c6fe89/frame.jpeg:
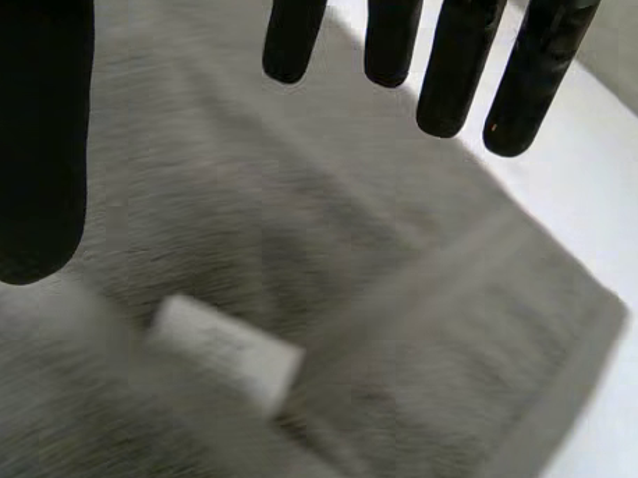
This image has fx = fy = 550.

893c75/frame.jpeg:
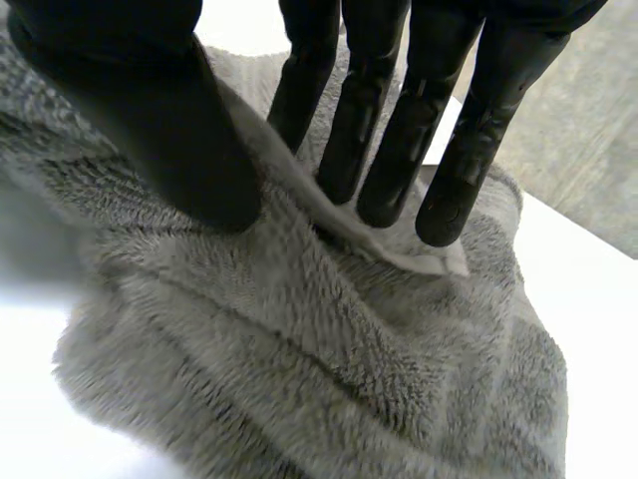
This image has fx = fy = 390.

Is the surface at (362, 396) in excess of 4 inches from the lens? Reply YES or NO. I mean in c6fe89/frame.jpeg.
YES

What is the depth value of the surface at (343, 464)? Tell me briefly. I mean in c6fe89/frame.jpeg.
I'd say 8.1 inches.

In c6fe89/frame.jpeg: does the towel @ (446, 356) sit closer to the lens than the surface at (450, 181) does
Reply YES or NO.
YES

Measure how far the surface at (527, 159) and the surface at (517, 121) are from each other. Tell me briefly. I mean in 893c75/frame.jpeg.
Roughly 2.6 inches in a straight line.

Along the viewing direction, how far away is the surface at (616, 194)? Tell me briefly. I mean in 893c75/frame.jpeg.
Maybe 21.2 inches.

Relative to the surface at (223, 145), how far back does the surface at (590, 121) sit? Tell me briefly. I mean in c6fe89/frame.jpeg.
By about 11.4 inches.

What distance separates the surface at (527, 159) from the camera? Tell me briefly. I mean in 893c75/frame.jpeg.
About 24.3 inches.

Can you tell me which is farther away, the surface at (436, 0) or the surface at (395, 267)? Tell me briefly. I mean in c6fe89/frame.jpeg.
The surface at (436, 0).

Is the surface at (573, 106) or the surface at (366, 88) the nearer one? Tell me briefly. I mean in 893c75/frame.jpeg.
The surface at (366, 88), I think.

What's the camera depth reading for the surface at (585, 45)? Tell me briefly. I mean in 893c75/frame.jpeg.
21.6 inches, roughly.

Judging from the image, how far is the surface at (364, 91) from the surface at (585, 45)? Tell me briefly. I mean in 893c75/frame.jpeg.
It's about 23.3 inches.

